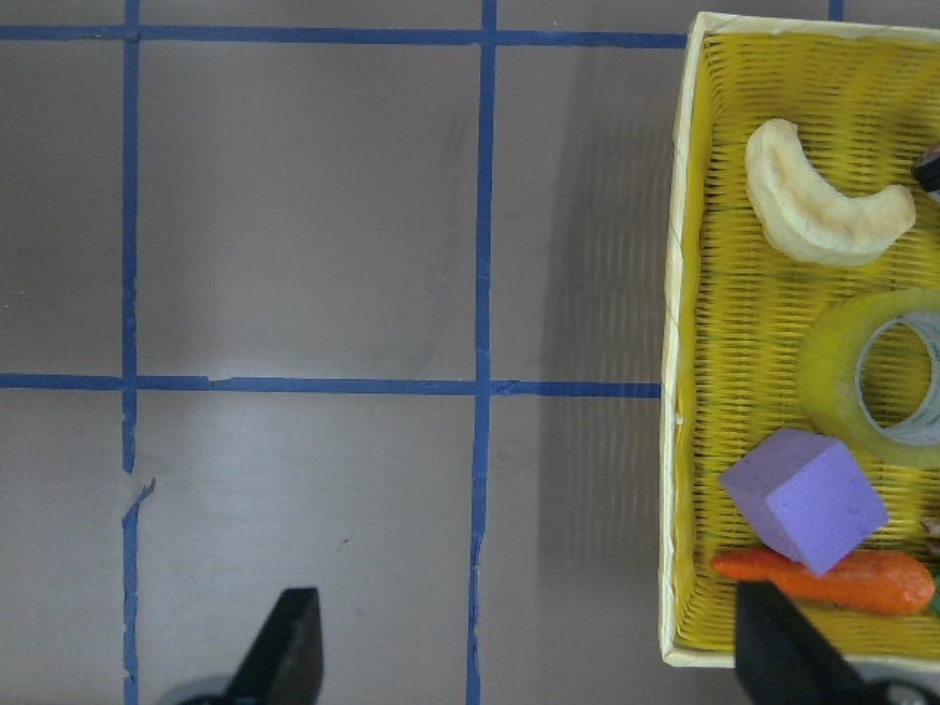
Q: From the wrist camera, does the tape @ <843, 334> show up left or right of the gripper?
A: right
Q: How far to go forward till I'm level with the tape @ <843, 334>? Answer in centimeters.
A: about 26.8 cm
